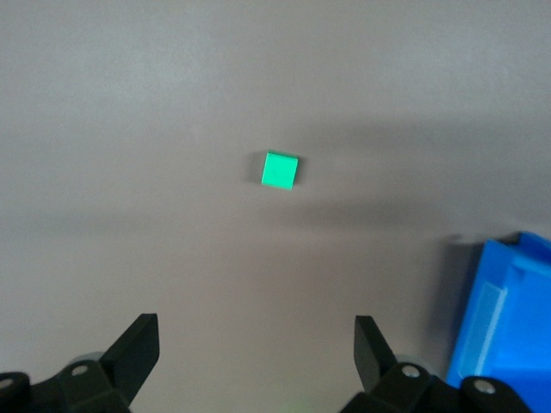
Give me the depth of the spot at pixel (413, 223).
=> 40.9 centimetres
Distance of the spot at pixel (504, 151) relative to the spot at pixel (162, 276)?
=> 44.2 centimetres
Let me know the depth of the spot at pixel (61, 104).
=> 35.7 centimetres
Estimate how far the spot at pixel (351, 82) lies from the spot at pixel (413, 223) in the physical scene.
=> 18.4 centimetres
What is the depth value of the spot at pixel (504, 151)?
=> 38.9 centimetres
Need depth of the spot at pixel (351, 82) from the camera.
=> 36.1 centimetres
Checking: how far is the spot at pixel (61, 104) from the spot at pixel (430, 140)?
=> 41.2 centimetres
